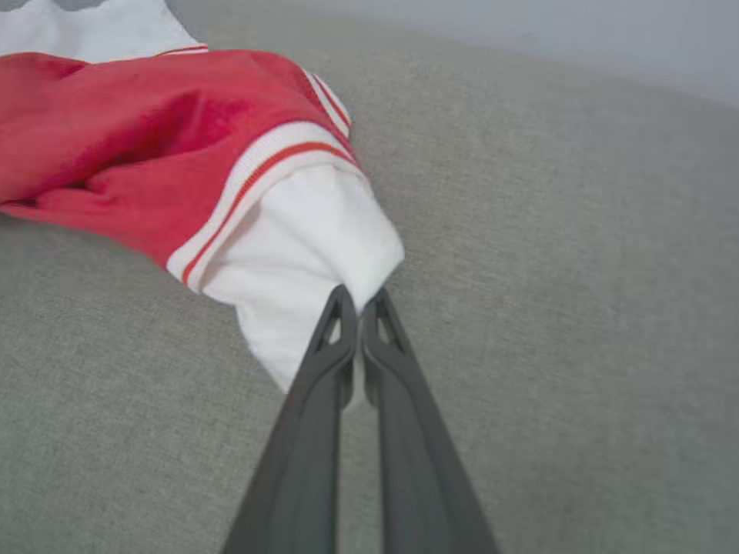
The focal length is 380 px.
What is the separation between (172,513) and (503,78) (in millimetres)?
346

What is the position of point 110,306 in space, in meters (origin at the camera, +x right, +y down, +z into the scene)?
(-0.143, 0.016, 0.200)

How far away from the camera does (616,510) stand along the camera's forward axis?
176 mm

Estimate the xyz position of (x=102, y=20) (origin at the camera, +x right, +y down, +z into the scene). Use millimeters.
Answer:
(-225, -217, 294)

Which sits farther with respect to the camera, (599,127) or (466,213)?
(599,127)

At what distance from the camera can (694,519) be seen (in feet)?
0.58

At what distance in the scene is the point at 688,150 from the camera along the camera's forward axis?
0.26 meters

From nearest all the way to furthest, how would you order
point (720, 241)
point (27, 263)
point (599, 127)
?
point (27, 263), point (720, 241), point (599, 127)

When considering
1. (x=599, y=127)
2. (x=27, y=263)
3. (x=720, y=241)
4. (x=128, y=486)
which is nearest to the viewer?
(x=128, y=486)

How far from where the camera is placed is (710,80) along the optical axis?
420 millimetres

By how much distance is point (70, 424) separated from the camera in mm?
181

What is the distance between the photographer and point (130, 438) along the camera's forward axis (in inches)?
7.08

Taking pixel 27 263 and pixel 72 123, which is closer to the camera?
pixel 72 123

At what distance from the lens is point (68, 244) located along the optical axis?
0.697 feet

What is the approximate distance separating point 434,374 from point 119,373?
0.16 metres

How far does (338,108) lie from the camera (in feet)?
0.82

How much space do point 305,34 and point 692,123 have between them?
1.000 ft

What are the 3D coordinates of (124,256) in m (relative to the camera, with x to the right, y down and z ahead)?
(-0.142, -0.012, 0.210)

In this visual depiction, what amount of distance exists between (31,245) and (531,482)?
0.30 meters

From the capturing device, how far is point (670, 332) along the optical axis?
208 millimetres

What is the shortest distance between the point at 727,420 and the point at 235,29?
1.366ft

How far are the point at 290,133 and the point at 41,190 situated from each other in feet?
0.50
